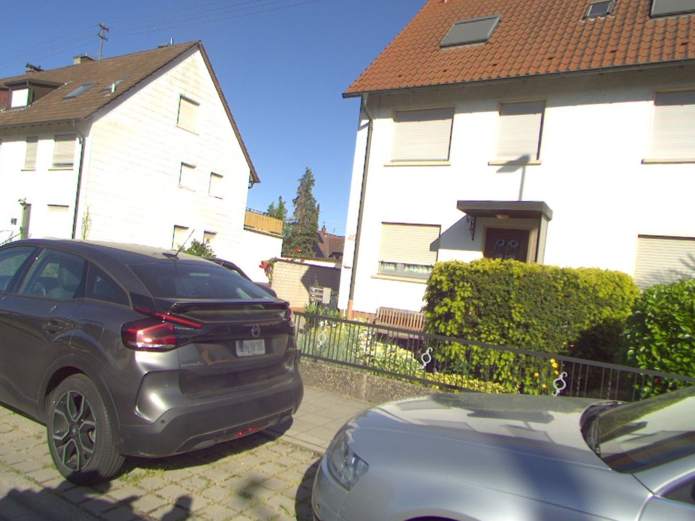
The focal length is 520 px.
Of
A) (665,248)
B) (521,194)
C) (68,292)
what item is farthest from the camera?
(521,194)

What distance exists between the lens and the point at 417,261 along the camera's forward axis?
493 inches

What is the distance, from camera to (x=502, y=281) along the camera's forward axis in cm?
663

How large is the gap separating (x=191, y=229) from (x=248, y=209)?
13.5ft

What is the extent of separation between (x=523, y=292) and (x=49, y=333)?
17.2ft

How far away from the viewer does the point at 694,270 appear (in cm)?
979

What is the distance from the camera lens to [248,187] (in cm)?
2676

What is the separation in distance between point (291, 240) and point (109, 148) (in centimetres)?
2666

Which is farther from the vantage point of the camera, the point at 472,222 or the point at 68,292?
the point at 472,222

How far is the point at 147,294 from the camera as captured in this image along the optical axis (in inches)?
128

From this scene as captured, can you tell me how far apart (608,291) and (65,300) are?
6.17 metres

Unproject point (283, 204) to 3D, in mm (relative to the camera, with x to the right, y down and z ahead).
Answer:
(-6494, -5445, 52479)

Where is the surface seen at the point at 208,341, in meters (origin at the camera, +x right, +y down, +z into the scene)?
(-0.90, 0.51, 3.33)

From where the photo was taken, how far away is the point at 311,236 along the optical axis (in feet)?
155

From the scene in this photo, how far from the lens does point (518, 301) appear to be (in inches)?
259

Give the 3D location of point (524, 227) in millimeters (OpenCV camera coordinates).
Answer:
(3791, -670, 11292)

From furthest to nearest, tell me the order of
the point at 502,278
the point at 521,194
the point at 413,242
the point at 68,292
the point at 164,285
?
the point at 413,242, the point at 521,194, the point at 502,278, the point at 68,292, the point at 164,285

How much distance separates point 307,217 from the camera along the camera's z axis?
47.7m

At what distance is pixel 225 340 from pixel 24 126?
2169 cm

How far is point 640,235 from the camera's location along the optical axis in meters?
10.2

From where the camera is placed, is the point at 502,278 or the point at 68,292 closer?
the point at 68,292

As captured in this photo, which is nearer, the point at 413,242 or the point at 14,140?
the point at 413,242

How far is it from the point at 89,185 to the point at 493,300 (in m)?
17.4
